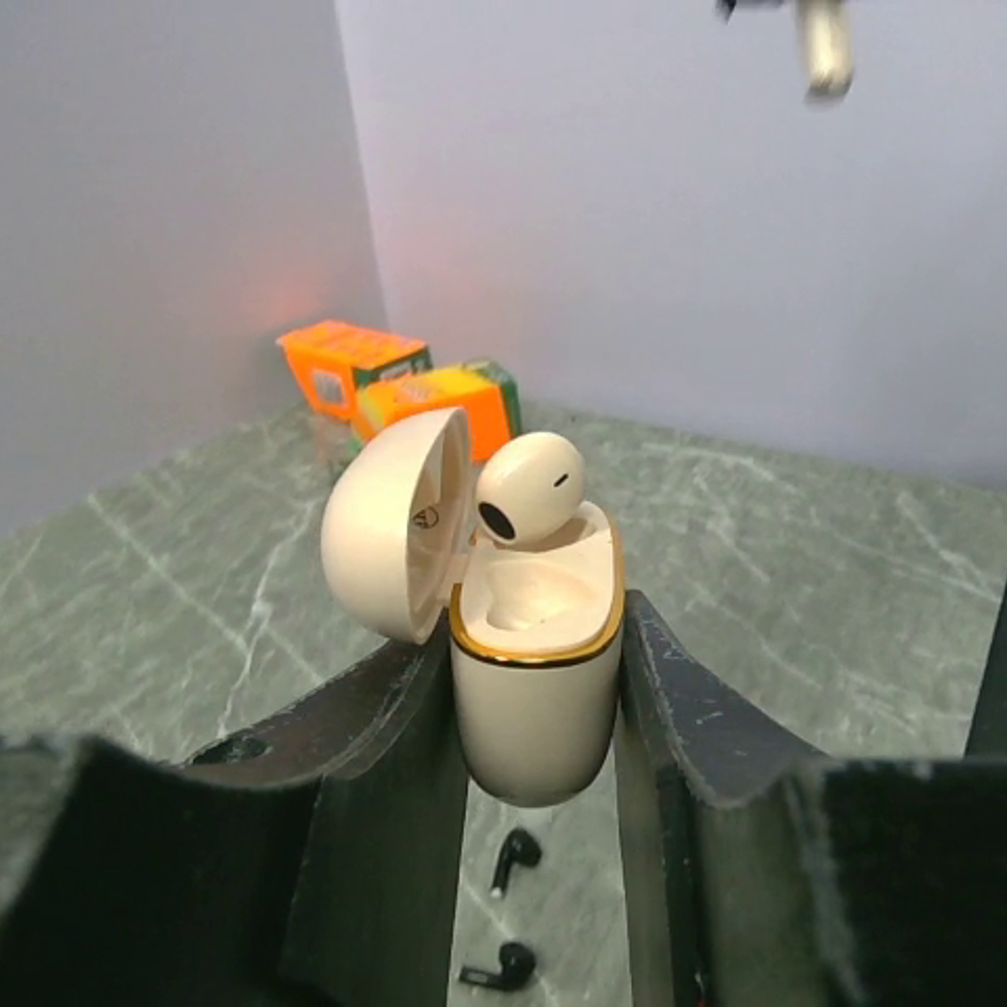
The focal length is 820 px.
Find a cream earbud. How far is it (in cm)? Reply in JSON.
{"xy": [531, 483], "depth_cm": 12.1}
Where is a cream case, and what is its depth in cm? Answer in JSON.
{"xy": [536, 607], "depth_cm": 11.4}
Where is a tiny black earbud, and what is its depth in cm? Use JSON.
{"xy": [517, 959], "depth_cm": 32.7}
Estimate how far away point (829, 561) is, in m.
0.566
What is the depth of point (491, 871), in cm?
36.9
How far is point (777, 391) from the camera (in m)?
0.742
